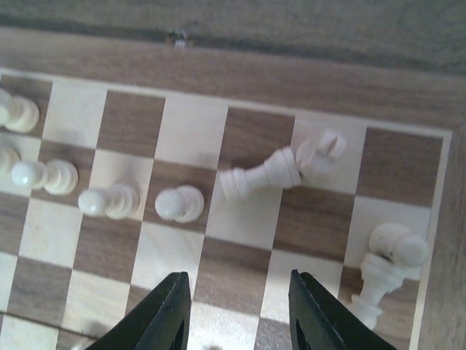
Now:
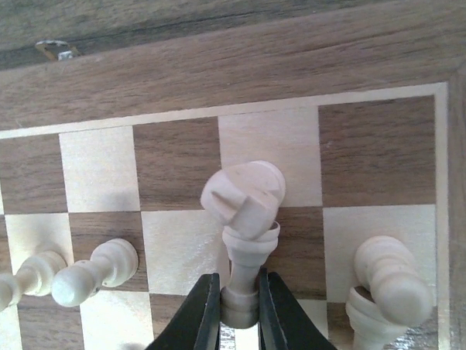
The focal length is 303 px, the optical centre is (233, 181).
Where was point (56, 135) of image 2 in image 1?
[164, 98]
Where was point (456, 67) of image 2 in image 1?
[459, 124]
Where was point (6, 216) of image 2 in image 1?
[97, 150]
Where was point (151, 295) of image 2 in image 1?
[205, 237]
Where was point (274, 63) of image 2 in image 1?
[344, 91]
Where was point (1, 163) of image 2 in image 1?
[108, 108]
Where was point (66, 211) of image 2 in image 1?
[152, 157]
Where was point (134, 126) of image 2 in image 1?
[229, 107]
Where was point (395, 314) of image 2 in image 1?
[405, 257]
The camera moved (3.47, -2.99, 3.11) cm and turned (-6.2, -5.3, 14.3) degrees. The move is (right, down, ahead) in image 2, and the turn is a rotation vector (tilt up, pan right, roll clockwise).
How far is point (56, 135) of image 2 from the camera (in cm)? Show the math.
Match in image 1: (164, 98)
Lens distortion: small
With the camera's turn undone = (164, 98) rotated by (6.2, 5.3, -14.3) degrees = (168, 81)
Disparity in x = 168 − 56 = 112 px
Pixels from centre = 168 − 233 = -65 px
Depth = (focal length × move right − pixels from centre × move ahead) ÷ disparity = (303 × 3.47 − (-65) × 3.11) ÷ 112 = (1051.41 − (-202.15)) ÷ 112 = 1253.56 ÷ 112 = 11.2 cm
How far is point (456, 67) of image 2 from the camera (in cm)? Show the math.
Match in image 1: (459, 124)
Lens distortion: small
With the camera's turn undone = (459, 124) rotated by (6.2, 5.3, -14.3) degrees = (487, 19)
Disparity in y = 19 − 67 = -48 px
Pixels from centre = 19 − 181 = -162 px
Depth = (focal length × move down − pixels from centre × move ahead) ÷ disparity = (303 × (-2.99) − (-162) × 3.11) ÷ (-48) = (-905.97 − (-503.82)) ÷ (-48) = -402.15 ÷ (-48) = 8.4 cm
